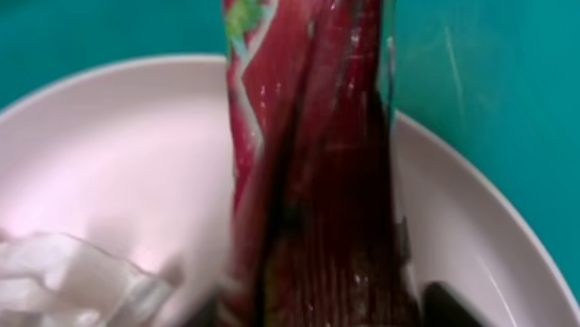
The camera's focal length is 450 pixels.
**Question:** How far away does the surface at (124, 39) sit from the point where this was shot in inches? Digits only.
**Answer:** 5.3

**Question:** How far is the surface at (194, 18) from where the picture was taken in inches? Digits only.
**Answer:** 5.1

**Question:** Let me know the depth of the surface at (263, 75). Use inches. Digits only.
**Answer:** 3.0

